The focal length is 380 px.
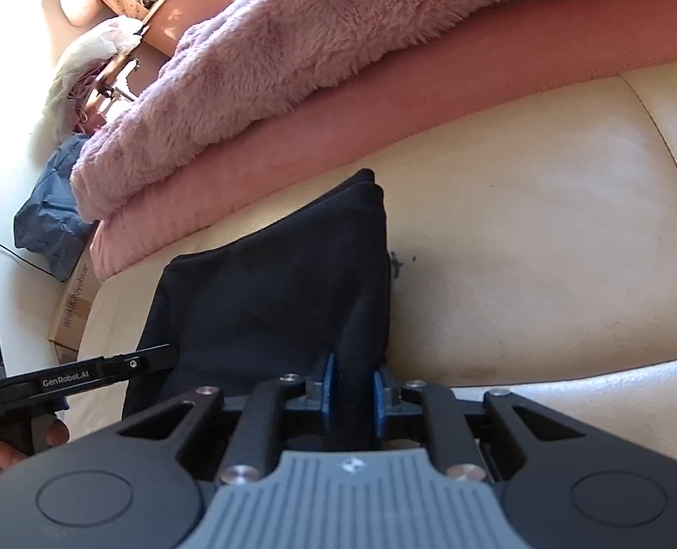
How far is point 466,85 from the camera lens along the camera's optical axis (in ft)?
0.66

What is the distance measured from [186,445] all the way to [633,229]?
6.40 inches

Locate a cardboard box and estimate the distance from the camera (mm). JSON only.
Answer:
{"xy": [73, 309], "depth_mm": 1036}

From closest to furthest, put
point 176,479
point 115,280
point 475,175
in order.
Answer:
1. point 176,479
2. point 475,175
3. point 115,280

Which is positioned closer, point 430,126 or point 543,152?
point 543,152

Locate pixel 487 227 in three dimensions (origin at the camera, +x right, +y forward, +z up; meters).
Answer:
(0.068, 0.164, 0.022)

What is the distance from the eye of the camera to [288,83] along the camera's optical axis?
0.27 metres

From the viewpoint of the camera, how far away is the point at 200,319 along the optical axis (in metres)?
0.23

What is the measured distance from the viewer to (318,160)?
0.27 metres

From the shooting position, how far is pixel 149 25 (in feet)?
4.35

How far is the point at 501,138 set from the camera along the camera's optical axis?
17.8 centimetres

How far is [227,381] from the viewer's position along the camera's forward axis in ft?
0.65

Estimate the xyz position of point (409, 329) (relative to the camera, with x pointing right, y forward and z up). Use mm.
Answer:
(32, 169, -25)

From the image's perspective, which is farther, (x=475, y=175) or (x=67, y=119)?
(x=67, y=119)

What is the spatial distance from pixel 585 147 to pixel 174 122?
353 millimetres

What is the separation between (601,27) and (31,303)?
62.91 inches

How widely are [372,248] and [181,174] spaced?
32.5cm

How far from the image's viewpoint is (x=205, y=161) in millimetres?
365
